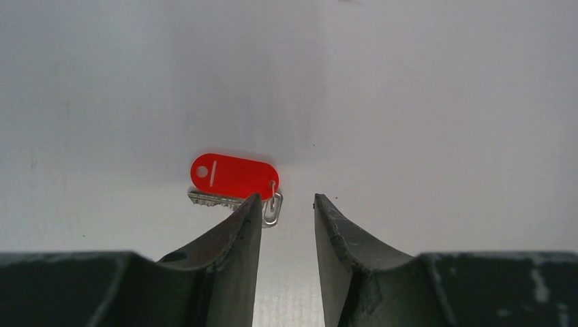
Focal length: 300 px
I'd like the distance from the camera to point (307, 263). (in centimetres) It's 18.3cm away.
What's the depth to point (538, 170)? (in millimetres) Estimated at 207mm.
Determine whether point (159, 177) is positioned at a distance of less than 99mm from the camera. no
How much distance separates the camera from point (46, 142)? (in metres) Roughly 0.146m.
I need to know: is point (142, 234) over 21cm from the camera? no
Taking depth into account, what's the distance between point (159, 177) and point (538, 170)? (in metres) ~0.253m
